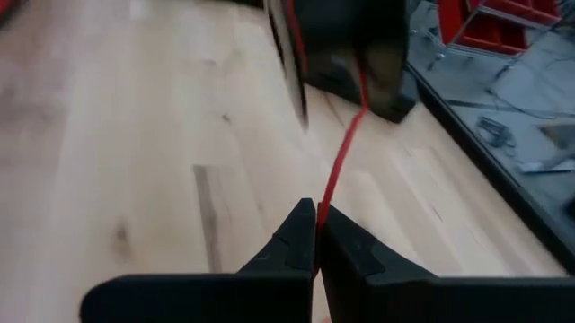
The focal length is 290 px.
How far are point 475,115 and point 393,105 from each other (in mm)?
2397

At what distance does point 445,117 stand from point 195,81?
0.35 meters

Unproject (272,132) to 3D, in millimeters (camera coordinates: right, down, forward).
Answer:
(-17, -31, 297)

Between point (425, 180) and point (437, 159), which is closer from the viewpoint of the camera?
point (425, 180)

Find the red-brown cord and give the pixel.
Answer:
(340, 166)

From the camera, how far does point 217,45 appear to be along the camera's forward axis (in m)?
0.37

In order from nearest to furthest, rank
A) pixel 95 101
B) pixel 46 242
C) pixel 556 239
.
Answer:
pixel 46 242, pixel 95 101, pixel 556 239

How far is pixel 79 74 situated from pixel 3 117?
7.3 cm

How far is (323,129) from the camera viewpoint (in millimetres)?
328

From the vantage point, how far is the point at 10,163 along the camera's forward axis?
0.19m

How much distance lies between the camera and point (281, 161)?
0.28 m

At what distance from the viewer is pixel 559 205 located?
182.8 centimetres

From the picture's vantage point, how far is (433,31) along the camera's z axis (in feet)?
9.21

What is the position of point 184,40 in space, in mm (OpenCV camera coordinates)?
(-127, -148, 351)

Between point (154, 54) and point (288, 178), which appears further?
point (154, 54)

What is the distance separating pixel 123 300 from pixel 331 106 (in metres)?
0.35

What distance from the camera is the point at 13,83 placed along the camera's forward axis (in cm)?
23.3

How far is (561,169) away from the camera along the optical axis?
217.5cm
